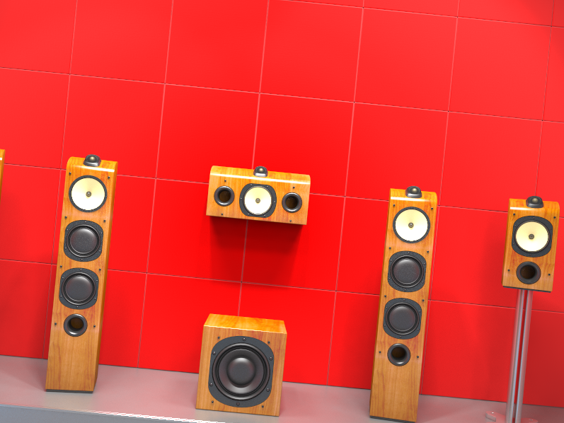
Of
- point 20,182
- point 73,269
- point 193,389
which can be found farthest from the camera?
point 20,182

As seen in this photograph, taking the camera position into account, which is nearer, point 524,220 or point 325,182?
point 524,220

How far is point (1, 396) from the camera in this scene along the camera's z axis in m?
2.55

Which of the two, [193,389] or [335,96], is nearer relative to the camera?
[193,389]

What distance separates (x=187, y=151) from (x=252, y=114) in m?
0.39

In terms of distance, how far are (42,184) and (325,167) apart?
4.87ft

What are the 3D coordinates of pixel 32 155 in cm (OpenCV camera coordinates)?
(-131, -29, 325)

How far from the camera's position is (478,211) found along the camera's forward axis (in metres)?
3.34

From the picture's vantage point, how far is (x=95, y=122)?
327 cm

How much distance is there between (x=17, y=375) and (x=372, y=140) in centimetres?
210

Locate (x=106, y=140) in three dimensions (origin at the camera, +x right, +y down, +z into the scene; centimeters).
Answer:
(-92, -37, 327)

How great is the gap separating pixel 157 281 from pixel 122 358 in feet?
1.47

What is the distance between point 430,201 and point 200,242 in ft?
3.96

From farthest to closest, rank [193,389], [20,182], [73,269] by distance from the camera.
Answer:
[20,182], [193,389], [73,269]

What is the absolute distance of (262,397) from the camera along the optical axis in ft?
8.75

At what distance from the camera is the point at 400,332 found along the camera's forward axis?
110 inches

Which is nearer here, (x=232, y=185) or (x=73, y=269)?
(x=73, y=269)

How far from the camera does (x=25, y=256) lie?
324 centimetres

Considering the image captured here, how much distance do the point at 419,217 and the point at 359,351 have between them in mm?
894

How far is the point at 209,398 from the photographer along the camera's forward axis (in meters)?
2.66

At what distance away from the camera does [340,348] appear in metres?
3.30

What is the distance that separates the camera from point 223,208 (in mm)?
3059

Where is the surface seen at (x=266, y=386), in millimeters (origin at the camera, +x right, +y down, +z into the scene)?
(-67, 749, 2667)
